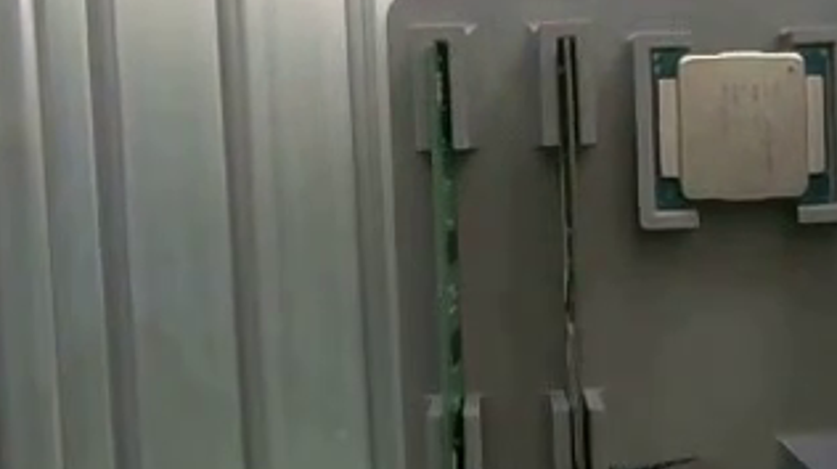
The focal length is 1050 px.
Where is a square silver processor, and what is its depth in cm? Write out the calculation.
Pixel: (742, 104)
Opposite edges: (742, 54), (742, 200)
Size in the image = 200 - 54 = 146 px
Actual size ≈ 4.3 cm
Depth = focal length · actual size / size in the image = 1050 · 4.3 / 146 = 30.9 cm
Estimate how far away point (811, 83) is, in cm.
30.9
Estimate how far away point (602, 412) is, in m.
0.300
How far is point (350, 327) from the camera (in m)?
0.324
